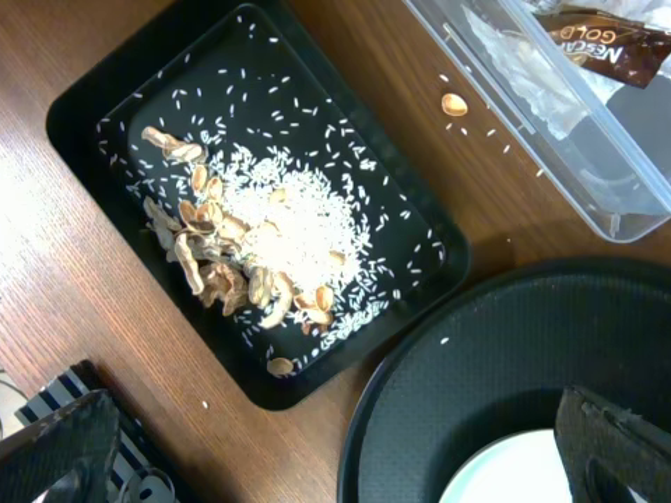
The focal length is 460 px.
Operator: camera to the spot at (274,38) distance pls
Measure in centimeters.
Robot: Around 34 cm.
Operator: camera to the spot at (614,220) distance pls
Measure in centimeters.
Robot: Around 34 cm.
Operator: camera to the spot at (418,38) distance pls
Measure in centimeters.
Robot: Around 34 cm.
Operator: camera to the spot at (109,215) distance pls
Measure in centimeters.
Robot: Around 34 cm.
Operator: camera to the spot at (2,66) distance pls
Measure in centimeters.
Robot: Around 36 cm.
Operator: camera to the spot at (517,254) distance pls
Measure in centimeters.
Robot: Around 35 cm.
